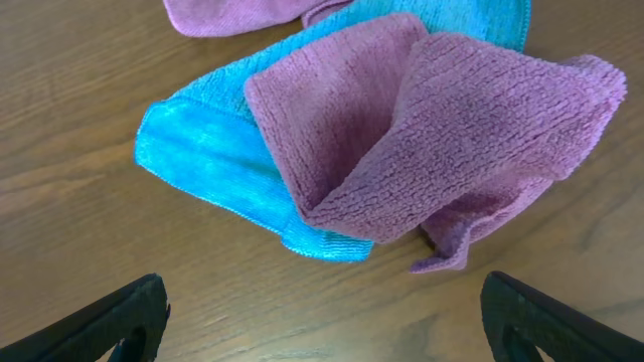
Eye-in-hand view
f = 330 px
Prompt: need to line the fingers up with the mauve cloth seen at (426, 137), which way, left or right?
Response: right

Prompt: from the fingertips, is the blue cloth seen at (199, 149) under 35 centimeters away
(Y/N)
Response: Y

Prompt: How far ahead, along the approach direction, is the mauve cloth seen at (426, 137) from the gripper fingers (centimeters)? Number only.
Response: 6.9

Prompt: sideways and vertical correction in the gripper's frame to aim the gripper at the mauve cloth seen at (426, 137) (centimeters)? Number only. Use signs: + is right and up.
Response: [4.8, 2.8]

